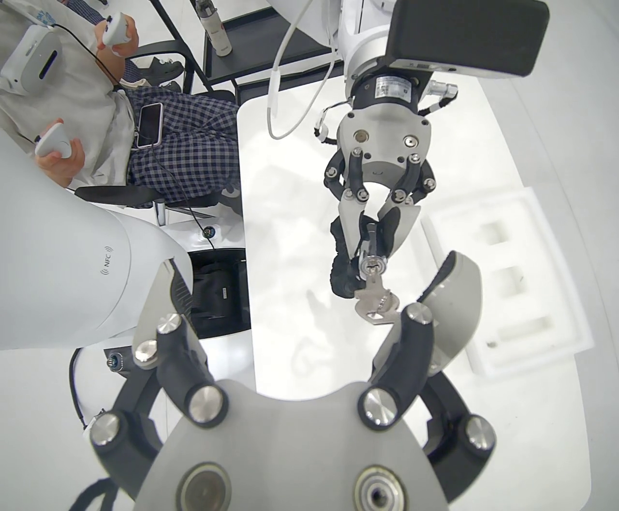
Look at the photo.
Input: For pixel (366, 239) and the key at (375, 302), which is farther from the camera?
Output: pixel (366, 239)
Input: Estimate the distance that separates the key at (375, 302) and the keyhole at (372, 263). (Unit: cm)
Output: 3.0 centimetres
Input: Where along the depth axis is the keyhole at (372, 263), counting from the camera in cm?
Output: 16.4 centimetres
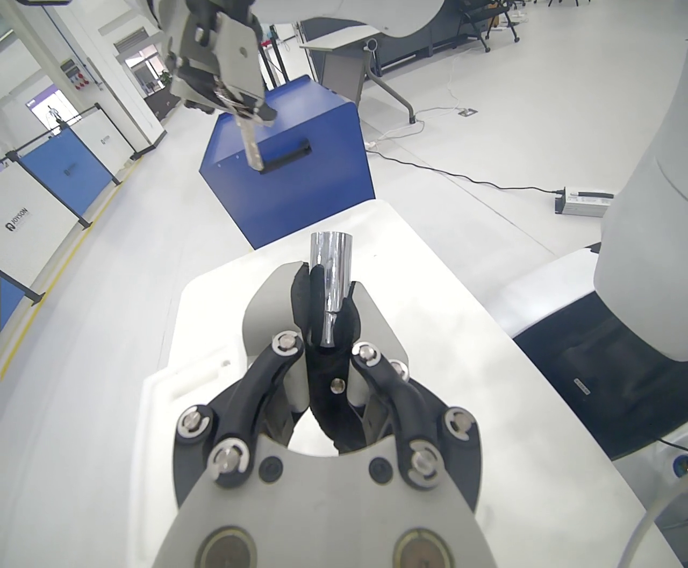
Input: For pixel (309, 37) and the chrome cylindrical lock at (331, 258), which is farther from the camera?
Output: pixel (309, 37)
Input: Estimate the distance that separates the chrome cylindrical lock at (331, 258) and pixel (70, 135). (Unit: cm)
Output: 576.5 centimetres
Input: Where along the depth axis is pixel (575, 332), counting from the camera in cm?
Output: 59.7 centimetres
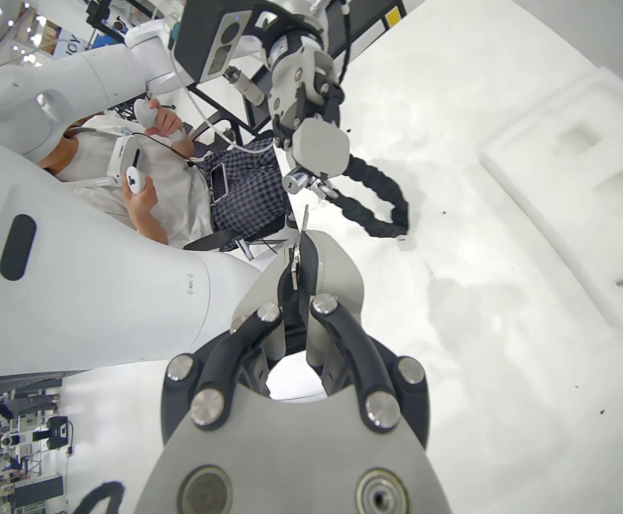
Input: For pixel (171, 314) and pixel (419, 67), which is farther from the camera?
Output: pixel (419, 67)
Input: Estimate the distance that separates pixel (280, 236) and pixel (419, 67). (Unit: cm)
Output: 71.8 centimetres
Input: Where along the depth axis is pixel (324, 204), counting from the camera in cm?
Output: 55.8 centimetres
